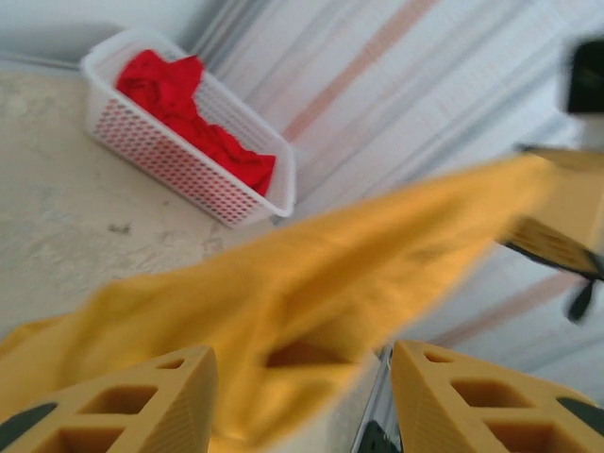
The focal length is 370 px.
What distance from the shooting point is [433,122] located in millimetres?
653

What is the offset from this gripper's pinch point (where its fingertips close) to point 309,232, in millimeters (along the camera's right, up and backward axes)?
(3, 31, -49)

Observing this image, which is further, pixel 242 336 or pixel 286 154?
pixel 286 154

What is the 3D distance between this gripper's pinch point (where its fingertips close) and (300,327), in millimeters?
63

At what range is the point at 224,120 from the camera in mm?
721

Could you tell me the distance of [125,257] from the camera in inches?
17.60

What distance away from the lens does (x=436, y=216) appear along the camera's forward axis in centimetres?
13.9

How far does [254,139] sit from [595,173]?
2.140 feet

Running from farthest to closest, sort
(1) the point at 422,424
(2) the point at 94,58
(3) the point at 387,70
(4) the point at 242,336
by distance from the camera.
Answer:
(3) the point at 387,70 → (2) the point at 94,58 → (4) the point at 242,336 → (1) the point at 422,424

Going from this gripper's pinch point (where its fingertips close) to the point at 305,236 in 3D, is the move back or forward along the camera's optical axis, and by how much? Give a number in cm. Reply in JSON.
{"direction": "forward", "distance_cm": 4.8}

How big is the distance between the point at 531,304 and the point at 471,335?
124mm

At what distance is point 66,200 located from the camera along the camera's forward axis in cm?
43.5

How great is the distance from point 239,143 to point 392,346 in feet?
1.74

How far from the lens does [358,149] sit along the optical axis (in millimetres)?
716

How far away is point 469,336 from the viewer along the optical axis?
71.5 centimetres

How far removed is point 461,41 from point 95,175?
0.60 meters

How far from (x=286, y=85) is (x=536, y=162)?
649 millimetres

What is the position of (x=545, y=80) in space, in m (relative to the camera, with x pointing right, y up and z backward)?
(0.391, 0.227, -0.577)

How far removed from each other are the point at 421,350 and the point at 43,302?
38.5 centimetres

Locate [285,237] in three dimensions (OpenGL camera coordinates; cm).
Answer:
(-0.5, -0.5, -14.4)

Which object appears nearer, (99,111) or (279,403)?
(279,403)

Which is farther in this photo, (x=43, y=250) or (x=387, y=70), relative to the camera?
(x=387, y=70)

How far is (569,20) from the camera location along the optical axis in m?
0.55

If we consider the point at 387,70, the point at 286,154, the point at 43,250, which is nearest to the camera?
the point at 43,250

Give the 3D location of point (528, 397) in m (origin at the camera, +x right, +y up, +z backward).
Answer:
(0.040, -0.030, -0.064)

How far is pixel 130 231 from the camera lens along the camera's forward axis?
47.6 centimetres

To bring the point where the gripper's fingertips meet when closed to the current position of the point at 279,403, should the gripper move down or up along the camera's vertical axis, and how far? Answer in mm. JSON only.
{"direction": "down", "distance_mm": 45}
